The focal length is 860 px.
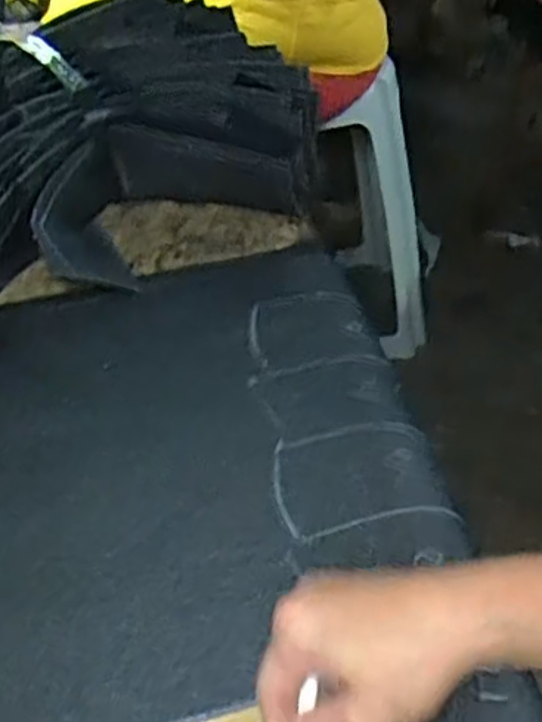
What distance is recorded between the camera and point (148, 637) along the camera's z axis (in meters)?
0.454

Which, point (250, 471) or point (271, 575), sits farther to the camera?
point (250, 471)

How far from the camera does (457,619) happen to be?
0.333 metres

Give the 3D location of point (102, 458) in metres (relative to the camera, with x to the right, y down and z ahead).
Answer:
(-0.110, 0.064, 0.561)

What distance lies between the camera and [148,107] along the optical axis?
749mm

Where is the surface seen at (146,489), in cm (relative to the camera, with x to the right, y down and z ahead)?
(-7.7, 8.0, 53.5)

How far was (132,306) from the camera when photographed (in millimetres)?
679

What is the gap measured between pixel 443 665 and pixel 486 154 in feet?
5.420

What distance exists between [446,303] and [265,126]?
4.036 feet

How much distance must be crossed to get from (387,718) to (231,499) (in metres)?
0.206

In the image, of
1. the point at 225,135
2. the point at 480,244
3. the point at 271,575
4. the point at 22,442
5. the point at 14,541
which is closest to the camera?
the point at 271,575

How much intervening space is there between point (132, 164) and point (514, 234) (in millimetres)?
1331

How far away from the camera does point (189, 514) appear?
0.516 metres

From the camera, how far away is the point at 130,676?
43.8 centimetres

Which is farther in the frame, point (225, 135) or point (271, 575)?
point (225, 135)

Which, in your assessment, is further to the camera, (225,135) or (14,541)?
(225,135)

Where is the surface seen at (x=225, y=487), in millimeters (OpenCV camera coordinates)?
(-28, 78, 528)

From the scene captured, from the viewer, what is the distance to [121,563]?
494 millimetres

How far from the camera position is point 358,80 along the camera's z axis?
4.416ft

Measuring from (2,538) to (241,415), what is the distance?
17.0 centimetres

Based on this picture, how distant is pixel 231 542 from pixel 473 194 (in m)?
1.534

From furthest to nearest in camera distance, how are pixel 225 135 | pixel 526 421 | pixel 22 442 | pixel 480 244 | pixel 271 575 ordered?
pixel 480 244 → pixel 526 421 → pixel 225 135 → pixel 22 442 → pixel 271 575

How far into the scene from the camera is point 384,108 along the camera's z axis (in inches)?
56.89
